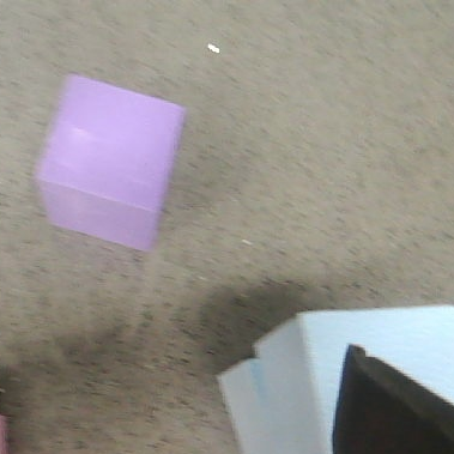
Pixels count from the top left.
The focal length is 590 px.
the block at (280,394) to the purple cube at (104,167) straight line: 13 centimetres.
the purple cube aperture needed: 6 centimetres.
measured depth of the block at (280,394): 23 centimetres.
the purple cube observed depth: 28 centimetres.
